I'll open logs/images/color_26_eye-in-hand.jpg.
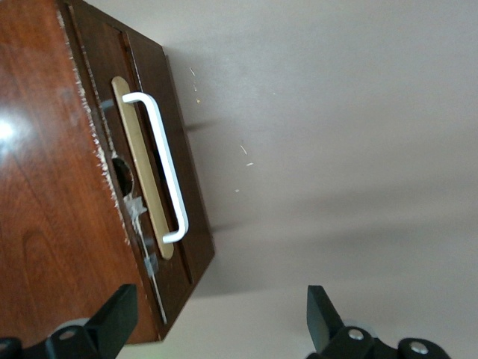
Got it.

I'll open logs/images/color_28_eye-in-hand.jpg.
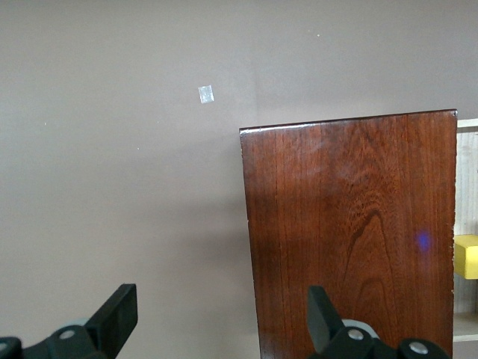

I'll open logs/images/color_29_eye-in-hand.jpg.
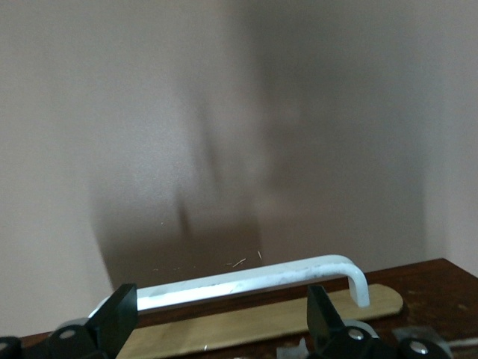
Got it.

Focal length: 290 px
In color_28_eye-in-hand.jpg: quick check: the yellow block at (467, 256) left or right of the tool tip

right

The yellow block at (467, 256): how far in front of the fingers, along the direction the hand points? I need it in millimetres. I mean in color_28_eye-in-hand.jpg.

241

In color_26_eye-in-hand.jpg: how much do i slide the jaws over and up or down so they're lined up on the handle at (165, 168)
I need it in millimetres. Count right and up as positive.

[-70, +64]

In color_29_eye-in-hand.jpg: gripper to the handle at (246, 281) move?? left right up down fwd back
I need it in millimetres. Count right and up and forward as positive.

[+14, +5, +3]

